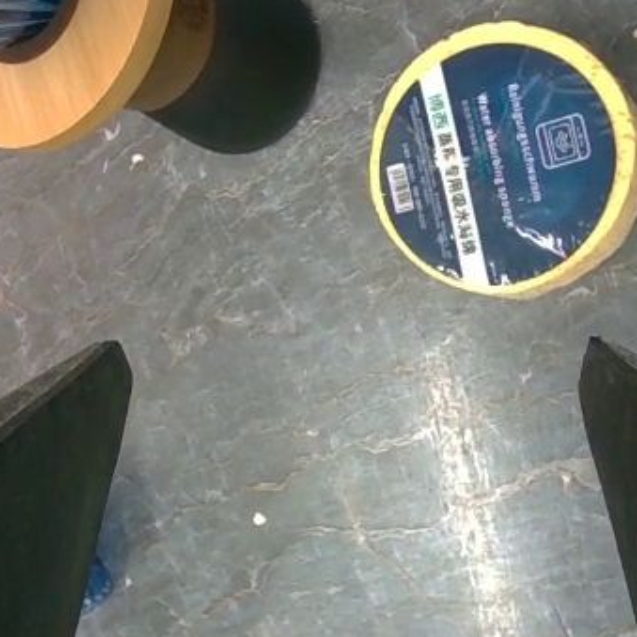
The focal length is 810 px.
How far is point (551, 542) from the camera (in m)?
0.343
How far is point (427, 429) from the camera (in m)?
0.369
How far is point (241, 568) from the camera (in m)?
0.413
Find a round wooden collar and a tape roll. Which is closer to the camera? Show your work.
Round wooden collar: pixel (25, 104), depth ≈ 28.3 cm
Tape roll: pixel (513, 141), depth ≈ 31.2 cm
Depths: 28.3 < 31.2
Answer: round wooden collar
